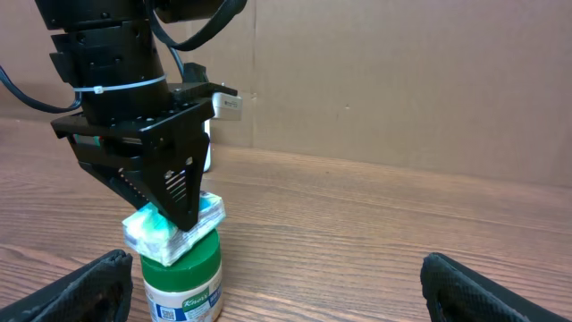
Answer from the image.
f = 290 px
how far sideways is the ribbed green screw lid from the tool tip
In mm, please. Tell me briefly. 73mm left, more or less.
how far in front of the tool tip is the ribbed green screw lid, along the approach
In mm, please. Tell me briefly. The ribbed green screw lid: 95mm.
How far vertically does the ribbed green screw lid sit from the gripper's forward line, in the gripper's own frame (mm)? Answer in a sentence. The ribbed green screw lid is 102mm down.
